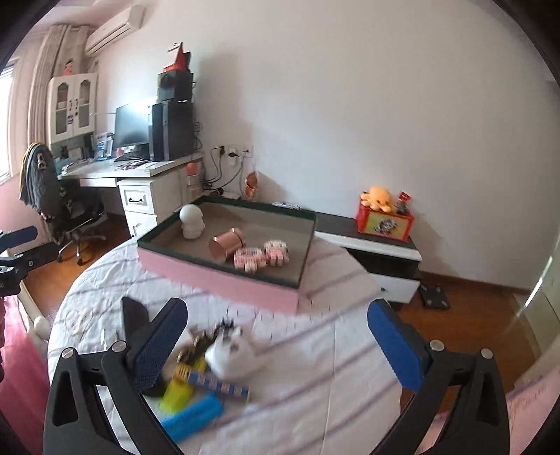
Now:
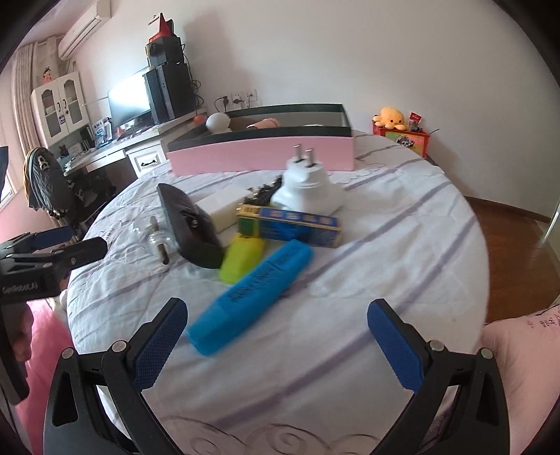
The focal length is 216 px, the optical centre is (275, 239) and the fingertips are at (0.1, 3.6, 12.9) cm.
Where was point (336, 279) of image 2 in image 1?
[235, 432]
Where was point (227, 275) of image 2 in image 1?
[164, 408]
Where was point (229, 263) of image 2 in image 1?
[165, 402]
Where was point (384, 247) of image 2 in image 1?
[280, 417]
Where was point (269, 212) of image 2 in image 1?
[195, 379]
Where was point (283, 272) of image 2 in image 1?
[198, 420]
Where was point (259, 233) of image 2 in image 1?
[188, 384]
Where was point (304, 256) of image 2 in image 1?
[216, 411]
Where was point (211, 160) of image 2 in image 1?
[172, 271]
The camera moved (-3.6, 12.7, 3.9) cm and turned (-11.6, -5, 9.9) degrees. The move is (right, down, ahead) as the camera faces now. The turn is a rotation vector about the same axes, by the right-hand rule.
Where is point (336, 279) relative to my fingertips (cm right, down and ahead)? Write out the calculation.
Same point in image 1: (235, 432)
Lens distortion: too large to triangulate
Depth by eye ≈ 13.8 cm
Right of the camera ≈ 4.0 cm
Down from the camera ≈ 2.7 cm
Offset = (right, down, depth) − fingertips = (4.0, 2.7, 13.8) − (0.1, 3.6, 12.9) = (3.9, -0.9, 0.9) cm
If I closed now, would that point be between the fingertips? maybe
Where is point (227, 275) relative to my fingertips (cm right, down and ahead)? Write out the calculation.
Same point in image 1: (164, 408)
Lens distortion: too large to triangulate
Depth by eye ≈ 14.4 cm
Right of the camera = (x − centre x) × depth / focal length = (227 − 275) × 14.4 / 216 = -3.2 cm
Down from the camera = (y − centre y) × depth / focal length = (275 − 239) × 14.4 / 216 = 2.4 cm
Offset = (right, down, depth) − fingertips = (-3.2, 2.4, 14.4) − (0.1, 3.6, 12.9) = (-3.3, -1.2, 1.5) cm
If I closed now, would that point be between the fingertips? no
